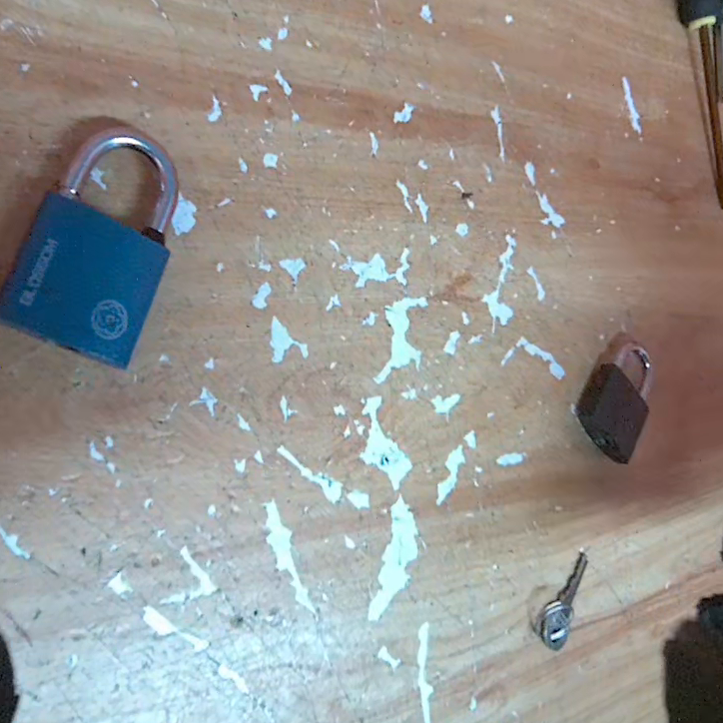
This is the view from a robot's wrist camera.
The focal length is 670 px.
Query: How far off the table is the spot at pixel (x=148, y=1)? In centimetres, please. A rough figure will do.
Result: 0 centimeters
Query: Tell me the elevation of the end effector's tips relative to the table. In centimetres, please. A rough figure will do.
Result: 12 centimeters
